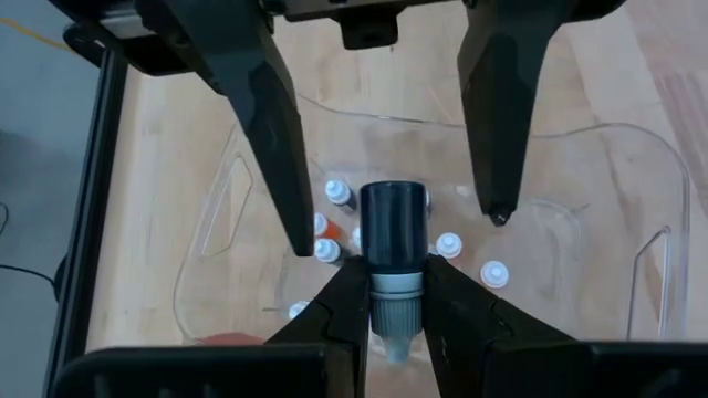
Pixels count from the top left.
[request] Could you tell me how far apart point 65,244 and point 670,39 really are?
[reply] 2025 mm.
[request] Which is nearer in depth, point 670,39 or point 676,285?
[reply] Point 676,285.
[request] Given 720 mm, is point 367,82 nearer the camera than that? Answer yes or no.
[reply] Yes.
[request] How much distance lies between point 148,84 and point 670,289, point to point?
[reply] 533 mm.
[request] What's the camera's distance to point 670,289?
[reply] 236 mm.
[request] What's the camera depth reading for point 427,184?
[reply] 299 mm.
